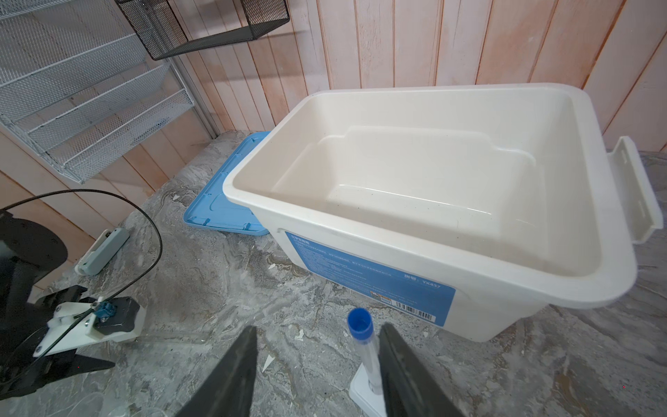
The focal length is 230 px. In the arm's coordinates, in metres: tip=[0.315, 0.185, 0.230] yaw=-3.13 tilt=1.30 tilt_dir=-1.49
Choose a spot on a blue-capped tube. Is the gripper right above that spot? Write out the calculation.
Blue-capped tube: pixel (361, 325)
Spot straight below the gripper: (368, 416)
Error right in the picture ≈ 0.015 m (measured in the arm's xy plane; from this camera angle, the point appears left of the landing spot)
Error up in the picture ≈ 0.023 m
Picture right, in the arm's axes = (cos(yaw), sin(yaw)) = (cos(-3.13), sin(-3.13)) = (-1.000, -0.012)
Picture up, in the arm's axes = (-sin(yaw), cos(yaw)) = (0.012, -1.000)
Move = error right × picture right + error up × picture up = 0.015 × (-1.000, -0.012) + 0.023 × (0.012, -1.000) = (-0.015, -0.023) m
New position = tip + move = (0.315, 0.185) + (-0.015, -0.023) = (0.300, 0.162) m
Distance to move = √((-0.015)² + (-0.023)²) = 0.027 m
Lined up (within 0.02 m)? 0.027 ≥ 0.02, so no
